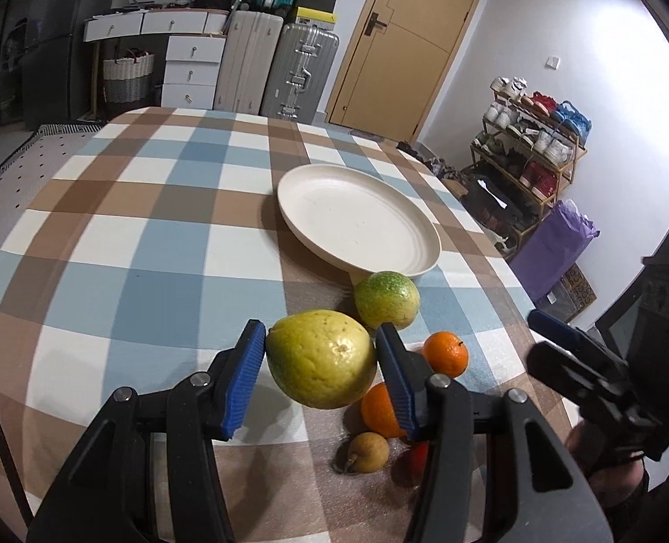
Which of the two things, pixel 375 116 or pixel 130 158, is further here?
pixel 375 116

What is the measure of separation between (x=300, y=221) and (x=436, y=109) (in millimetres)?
2633

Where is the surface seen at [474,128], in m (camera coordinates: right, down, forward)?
(1.175, -1.148, 1.804)

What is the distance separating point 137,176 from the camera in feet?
0.820

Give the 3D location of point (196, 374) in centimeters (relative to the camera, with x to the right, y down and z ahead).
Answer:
(-4.5, 3.5, 7.8)

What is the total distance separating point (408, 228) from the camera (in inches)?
13.78

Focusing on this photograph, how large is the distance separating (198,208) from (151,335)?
5.85 inches

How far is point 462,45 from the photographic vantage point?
1.656 m

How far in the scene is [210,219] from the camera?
24.7 cm

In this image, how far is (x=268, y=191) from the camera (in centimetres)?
31.3

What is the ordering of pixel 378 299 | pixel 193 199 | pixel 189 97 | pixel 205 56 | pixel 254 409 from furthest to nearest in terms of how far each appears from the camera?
pixel 189 97 → pixel 205 56 → pixel 193 199 → pixel 378 299 → pixel 254 409

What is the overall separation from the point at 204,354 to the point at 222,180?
22.0 cm

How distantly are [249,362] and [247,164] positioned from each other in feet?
1.040

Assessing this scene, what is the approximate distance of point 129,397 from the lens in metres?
0.060

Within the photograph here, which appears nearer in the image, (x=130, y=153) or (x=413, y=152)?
(x=130, y=153)

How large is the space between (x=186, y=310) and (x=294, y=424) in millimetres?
109

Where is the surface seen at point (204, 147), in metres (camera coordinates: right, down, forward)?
(-0.190, -0.181, 0.339)

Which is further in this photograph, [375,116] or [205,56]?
[375,116]

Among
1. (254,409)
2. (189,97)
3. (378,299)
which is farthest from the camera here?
(189,97)

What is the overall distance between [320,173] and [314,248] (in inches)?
6.05

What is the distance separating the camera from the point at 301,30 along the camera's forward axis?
3.603 feet

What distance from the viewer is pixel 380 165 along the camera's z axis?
1.650 ft

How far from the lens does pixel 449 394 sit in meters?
0.074
